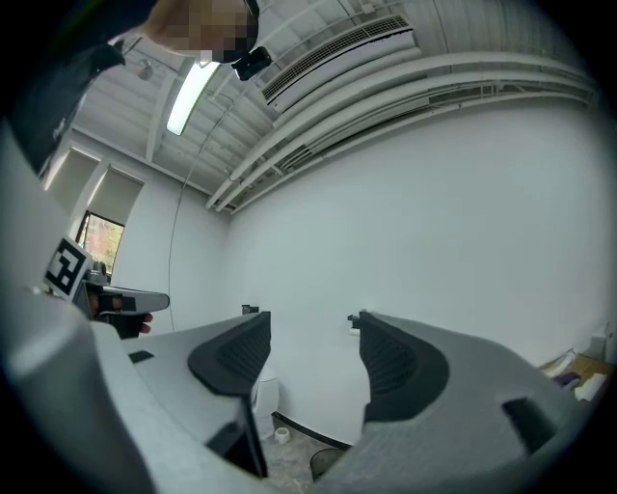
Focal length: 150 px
<question>I'd like the distance from the camera to the spot @ x=354, y=321. I need it in cm. Just the number.</question>
<answer>76</answer>
<question>the spot at x=254, y=219 or the spot at x=324, y=278 nearer to camera</question>
<answer>spot at x=324, y=278</answer>
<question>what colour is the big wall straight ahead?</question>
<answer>The wall is white.</answer>
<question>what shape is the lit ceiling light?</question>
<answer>long, thin rectangle</answer>
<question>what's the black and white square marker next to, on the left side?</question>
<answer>It's next to another gripper with grey and black parts.</answer>
